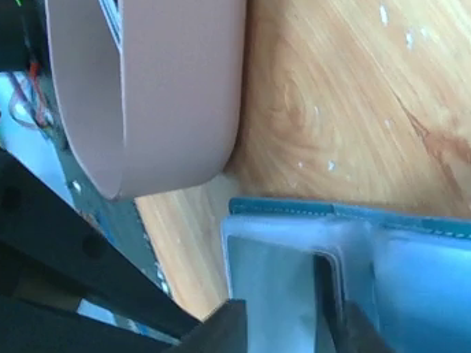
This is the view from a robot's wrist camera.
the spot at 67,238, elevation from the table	6.5 centimetres.
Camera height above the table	9.7 centimetres.
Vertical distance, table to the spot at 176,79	2.9 centimetres.
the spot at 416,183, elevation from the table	0.0 centimetres.
